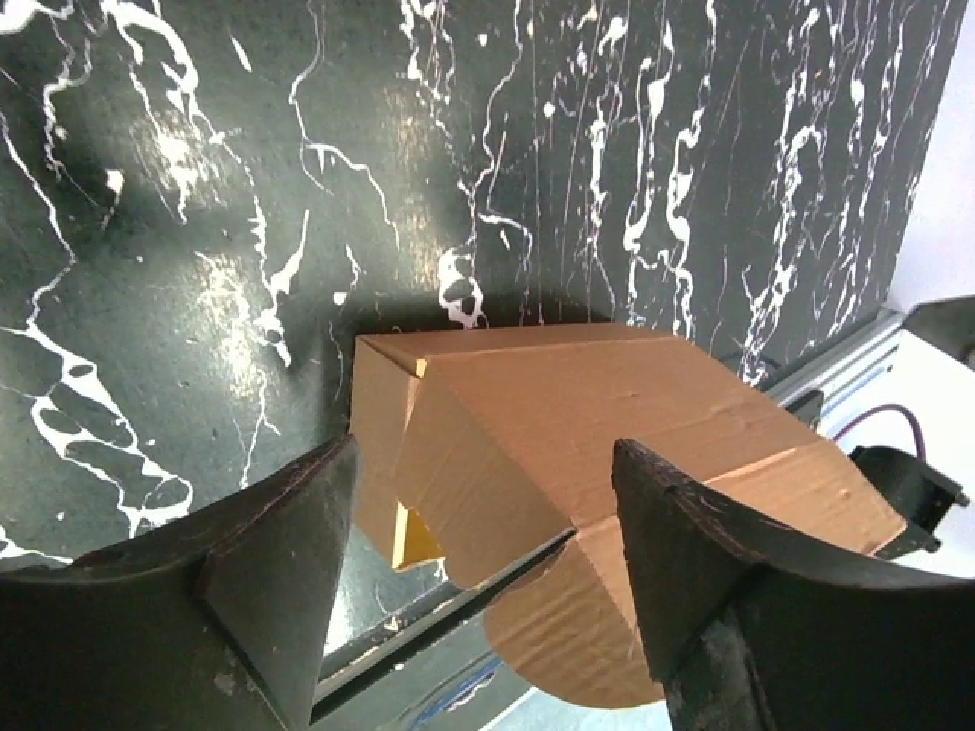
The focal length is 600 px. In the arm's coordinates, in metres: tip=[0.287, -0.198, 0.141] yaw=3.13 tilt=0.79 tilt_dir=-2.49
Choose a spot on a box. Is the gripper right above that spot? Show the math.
Box: pixel (485, 430)
Where the gripper would land: (289, 316)
Error right in the image ~ 0.032 m
Error up in the image ~ -0.024 m
Image right, in the arm's axes = (cos(yaw), sin(yaw)) = (cos(3.13), sin(3.13)) = (-1.000, 0.012)
Image up, in the arm's axes = (-sin(yaw), cos(yaw)) = (-0.012, -1.000)
Move = error right * image right + error up * image up = 0.032 * (-1.000, 0.012) + (-0.024) * (-0.012, -1.000) = (-0.032, 0.024) m
New position = tip + move = (0.287, -0.198) + (-0.032, 0.024) = (0.255, -0.174) m
Length of the move = sqrt((-0.032)**2 + 0.024**2) = 0.040 m
Lined up (within 0.02 m)? 0.040 >= 0.02, so no
